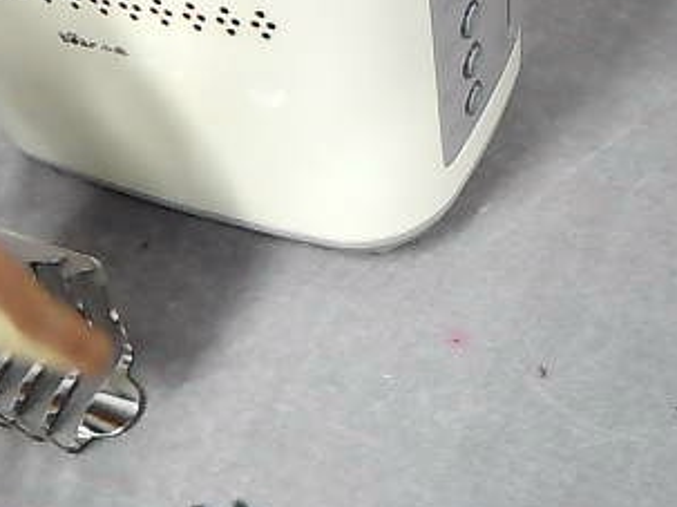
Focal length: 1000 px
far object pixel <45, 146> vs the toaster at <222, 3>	pixel <45, 146>
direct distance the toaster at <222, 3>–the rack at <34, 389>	21 cm
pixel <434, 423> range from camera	42 cm
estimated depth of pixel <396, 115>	39 cm
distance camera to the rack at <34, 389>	45 cm
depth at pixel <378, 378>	44 cm
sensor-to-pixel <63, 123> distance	46 cm
